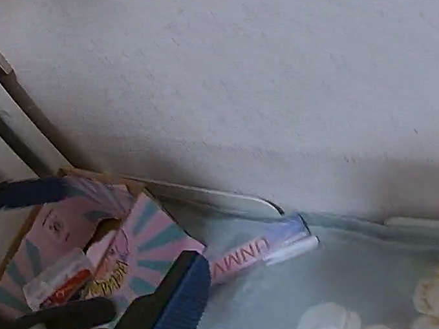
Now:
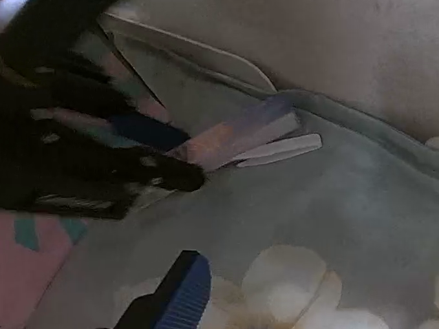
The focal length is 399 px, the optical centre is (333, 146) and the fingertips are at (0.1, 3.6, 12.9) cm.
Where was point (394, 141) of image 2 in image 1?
[365, 227]
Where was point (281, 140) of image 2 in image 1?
[292, 243]
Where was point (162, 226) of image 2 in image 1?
[228, 318]
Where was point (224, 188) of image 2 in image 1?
[264, 281]
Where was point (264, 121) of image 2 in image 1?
[277, 235]
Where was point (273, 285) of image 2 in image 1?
out of view
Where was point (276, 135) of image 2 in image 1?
[288, 241]
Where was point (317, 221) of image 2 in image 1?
[330, 286]
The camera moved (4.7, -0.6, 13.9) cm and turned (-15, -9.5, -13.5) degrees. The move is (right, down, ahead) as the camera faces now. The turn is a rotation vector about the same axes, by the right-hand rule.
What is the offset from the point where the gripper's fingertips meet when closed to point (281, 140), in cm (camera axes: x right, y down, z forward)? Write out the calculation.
In image 1: (292, 243)
Lens distortion: small
Corrected for the turn = (292, 243) rotated by (15, 9.5, 13.5) degrees = (350, 133)
Parallax in x = 350 − 281 = 69 px
Pixels from centre = 350 − 333 = 17 px
Depth = (focal length × move right − pixels from centre × move ahead) ÷ parallax = (399 × 4.7 − 17 × 13.9) ÷ 69 = (1875.3 − 236.3) ÷ 69 = 1639 ÷ 69 = 23.8 cm
Right of the camera = (x − centre x) × depth ÷ focal length = (281 − 333) × 23.8 ÷ 399 = -3.1 cm
Down from the camera = (y − centre y) × depth ÷ focal length = (140 − 146) × 23.8 ÷ 399 = -0.4 cm
From the fingertips = (right, down, depth) − fingertips = (-3.1, -0.4, 23.8) − (0.1, 3.6, 12.9) = (-3.2, -4.0, 10.9) cm
Between the fingers? no
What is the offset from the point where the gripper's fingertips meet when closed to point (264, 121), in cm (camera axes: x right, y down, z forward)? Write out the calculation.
In image 1: (277, 235)
Lens distortion: small
Corrected for the turn = (277, 235) rotated by (15, 9.5, 13.5) degrees = (337, 122)
Parallax in x = 337 − 264 = 73 px
Pixels from centre = 337 − 333 = 4 px
Depth = (focal length × move right − pixels from centre × move ahead) ÷ parallax = (399 × 4.7 − 4 × 13.9) ÷ 73 = (1875.3 − 55.6) ÷ 73 = 1819.7 ÷ 73 = 24.9 cm
Right of the camera = (x − centre x) × depth ÷ focal length = (264 − 333) × 24.9 ÷ 399 = -4.3 cm
Down from the camera = (y − centre y) × depth ÷ focal length = (121 − 146) × 24.9 ÷ 399 = -1.6 cm
From the fingertips = (right, down, depth) − fingertips = (-4.3, -1.6, 24.9) − (0.1, 3.6, 12.9) = (-4.4, -5.2, 12.0) cm
Between the fingers? no
